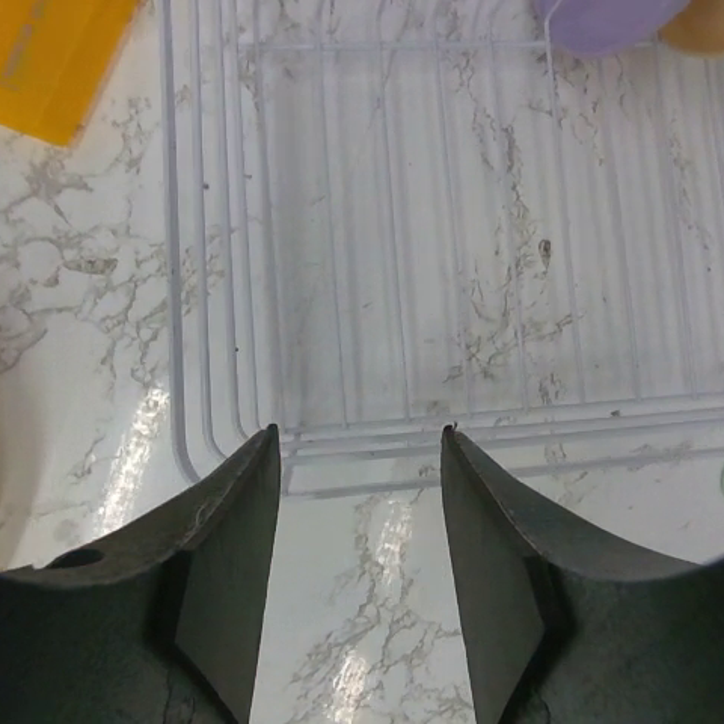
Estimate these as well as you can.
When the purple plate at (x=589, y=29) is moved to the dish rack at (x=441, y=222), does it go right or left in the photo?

Left

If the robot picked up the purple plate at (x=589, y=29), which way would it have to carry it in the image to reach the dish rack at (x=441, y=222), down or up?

Down

